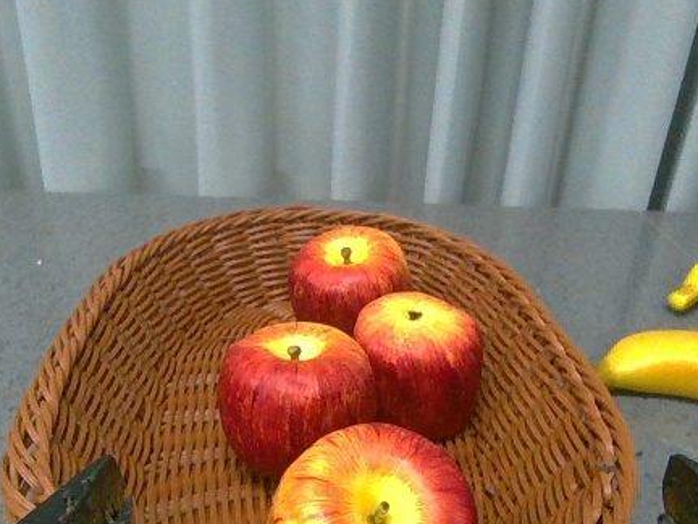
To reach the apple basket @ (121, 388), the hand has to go left.
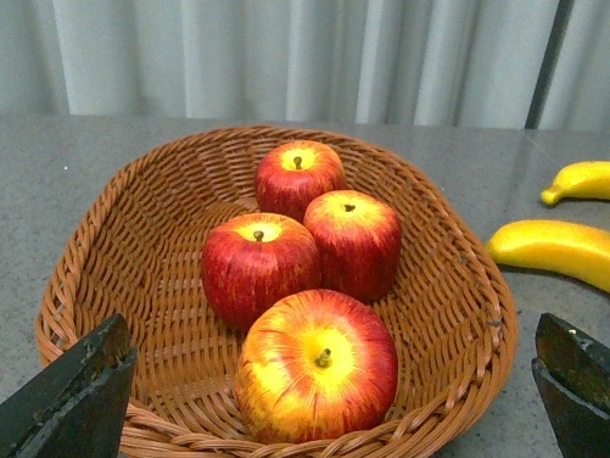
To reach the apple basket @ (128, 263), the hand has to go left.
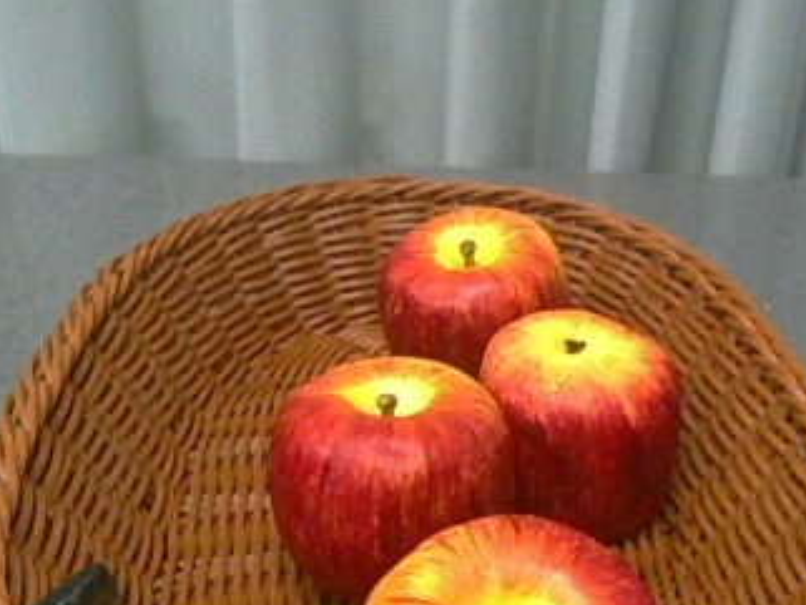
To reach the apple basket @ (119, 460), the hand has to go left.
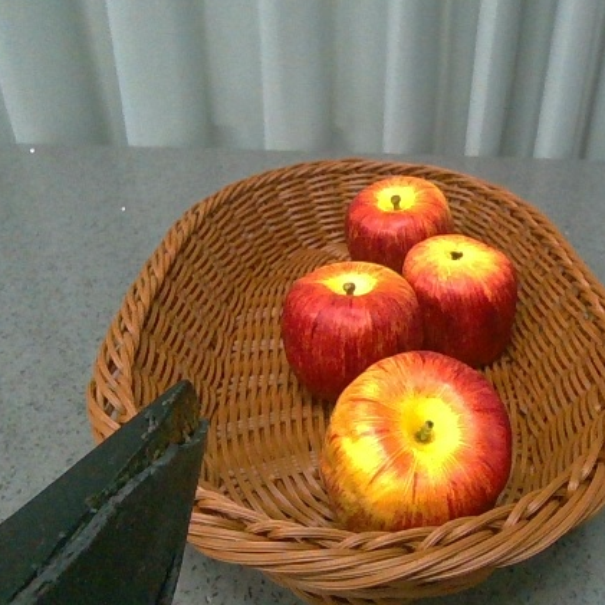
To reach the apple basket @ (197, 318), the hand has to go left.
